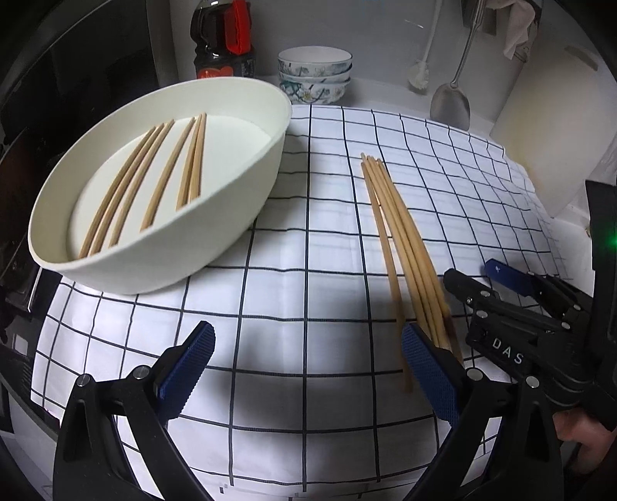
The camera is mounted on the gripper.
Q1. Camera distance of pixel (385, 155) in mm? No need to be exact. Reply in plain English.
A1. It's roughly 273 millimetres from the lens.

Q2. Estimate the extra distance from the camera to pixel (354, 260) compared with pixel (192, 310). (in mm) No need to be exact. Reply in plain English.
A2. Looks like 33 millimetres.

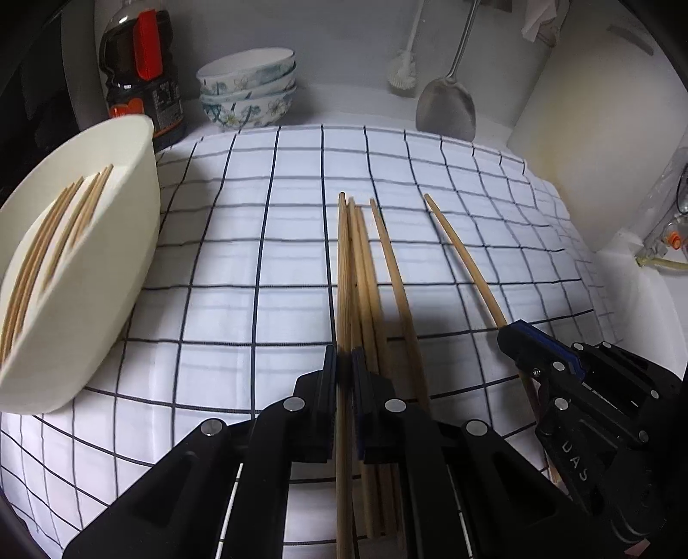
Q3. Camera distance of pixel (423, 102) in mm? No need to be exact. Reply in plain English.
A3. It's roughly 263 millimetres from the lens.

Q4. Estimate the extra distance from the camera to pixel (398, 176) compared with pixel (181, 228). (in mm) No need to be exact. Reply in plain English.
A4. Looks like 67 millimetres.

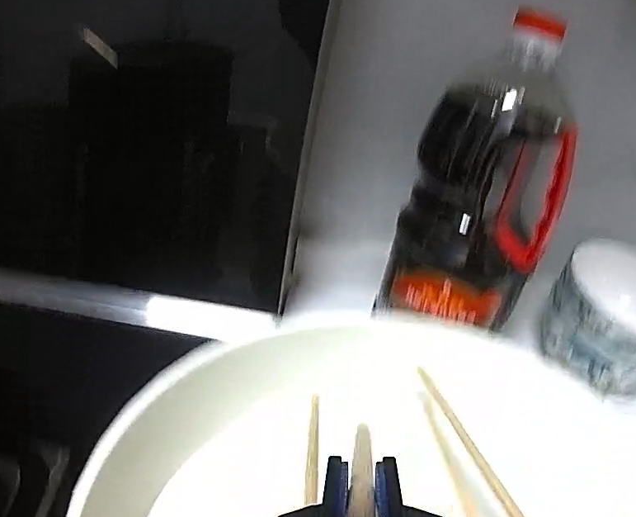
Q5. Camera distance of pixel (599, 320) in mm? No need to be exact. Reply in plain English.
A5. It's roughly 313 millimetres from the lens.

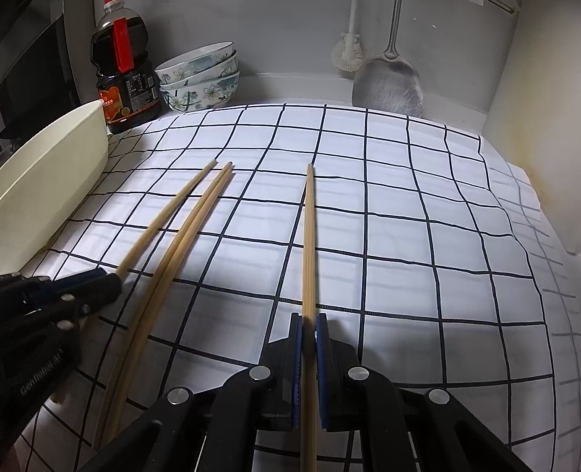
Q6. Camera distance of pixel (484, 273) in mm? No need to be exact. Reply in plain English.
A6. It's roughly 139 millimetres from the lens.

